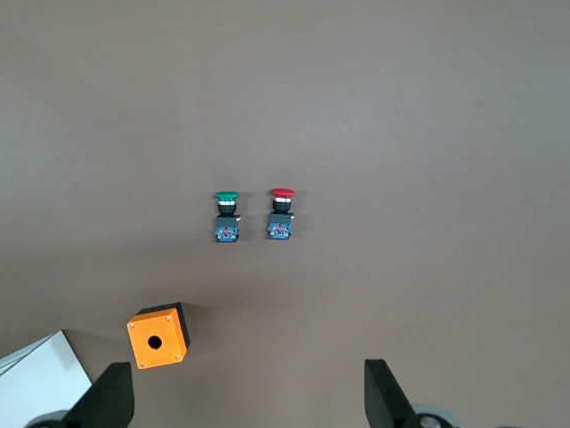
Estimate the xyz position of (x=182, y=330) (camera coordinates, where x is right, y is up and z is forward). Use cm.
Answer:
(-16.8, -19.1, 63.6)

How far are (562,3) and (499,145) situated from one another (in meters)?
0.23

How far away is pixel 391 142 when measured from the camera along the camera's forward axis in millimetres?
642

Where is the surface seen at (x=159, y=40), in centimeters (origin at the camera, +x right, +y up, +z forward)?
(-19.7, 27.1, 61.5)

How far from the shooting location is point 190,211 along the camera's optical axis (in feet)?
2.12

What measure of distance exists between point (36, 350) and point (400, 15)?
2.479ft

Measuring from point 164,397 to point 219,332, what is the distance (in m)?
0.16

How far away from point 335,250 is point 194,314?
262 mm

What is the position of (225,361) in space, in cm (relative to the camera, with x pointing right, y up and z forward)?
(-10.3, -25.5, 67.4)

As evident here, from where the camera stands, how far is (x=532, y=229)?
66.4cm

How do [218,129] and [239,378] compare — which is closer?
[218,129]

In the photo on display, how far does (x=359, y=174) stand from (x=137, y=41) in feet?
1.34

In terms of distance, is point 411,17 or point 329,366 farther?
point 329,366

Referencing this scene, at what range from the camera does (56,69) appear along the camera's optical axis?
61.5cm

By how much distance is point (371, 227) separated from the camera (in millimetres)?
656

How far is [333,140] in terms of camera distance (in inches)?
25.19

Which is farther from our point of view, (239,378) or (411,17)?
(239,378)

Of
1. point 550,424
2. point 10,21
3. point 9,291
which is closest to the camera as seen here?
point 10,21

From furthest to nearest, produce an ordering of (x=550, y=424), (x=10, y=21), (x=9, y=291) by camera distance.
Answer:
(x=550, y=424), (x=9, y=291), (x=10, y=21)

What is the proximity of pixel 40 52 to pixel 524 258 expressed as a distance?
858mm

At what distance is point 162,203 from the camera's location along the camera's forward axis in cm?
64.3

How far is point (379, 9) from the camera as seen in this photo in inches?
24.36

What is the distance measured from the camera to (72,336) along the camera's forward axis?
660 mm
